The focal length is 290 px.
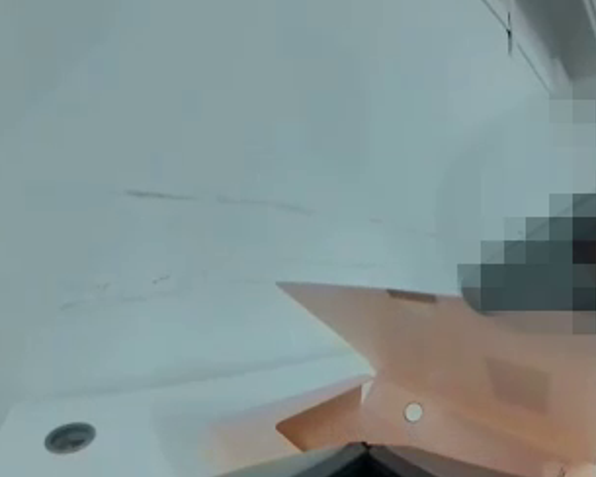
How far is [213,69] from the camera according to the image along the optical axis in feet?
1.647

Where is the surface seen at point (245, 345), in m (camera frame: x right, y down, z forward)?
(-0.101, 0.190, 0.521)

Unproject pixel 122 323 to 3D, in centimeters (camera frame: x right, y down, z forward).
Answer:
(-27.5, 11.8, 42.7)

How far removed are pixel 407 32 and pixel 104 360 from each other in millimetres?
1014

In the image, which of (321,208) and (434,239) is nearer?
(321,208)

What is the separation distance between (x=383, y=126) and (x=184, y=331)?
0.614 metres

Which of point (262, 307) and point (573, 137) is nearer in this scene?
point (262, 307)

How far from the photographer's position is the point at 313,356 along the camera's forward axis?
0.588 meters

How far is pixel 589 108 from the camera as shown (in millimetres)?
1629

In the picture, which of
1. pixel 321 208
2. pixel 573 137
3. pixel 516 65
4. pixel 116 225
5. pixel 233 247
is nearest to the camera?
pixel 116 225

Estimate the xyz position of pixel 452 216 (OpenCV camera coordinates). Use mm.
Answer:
(469, -85, 836)

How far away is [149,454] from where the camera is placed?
319 millimetres

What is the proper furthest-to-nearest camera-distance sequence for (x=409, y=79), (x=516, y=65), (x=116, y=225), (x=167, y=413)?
(x=516, y=65)
(x=409, y=79)
(x=116, y=225)
(x=167, y=413)

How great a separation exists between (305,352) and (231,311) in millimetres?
182

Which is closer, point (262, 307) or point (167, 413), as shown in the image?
point (167, 413)

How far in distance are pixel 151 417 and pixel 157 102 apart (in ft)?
1.527

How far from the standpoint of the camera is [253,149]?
0.539 m

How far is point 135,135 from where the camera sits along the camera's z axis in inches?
17.55

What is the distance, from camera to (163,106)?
465 mm

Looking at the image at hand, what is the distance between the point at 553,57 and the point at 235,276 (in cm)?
253.7

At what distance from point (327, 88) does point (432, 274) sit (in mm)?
562

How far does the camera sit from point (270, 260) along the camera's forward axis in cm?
55.1

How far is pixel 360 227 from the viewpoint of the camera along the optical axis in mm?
654
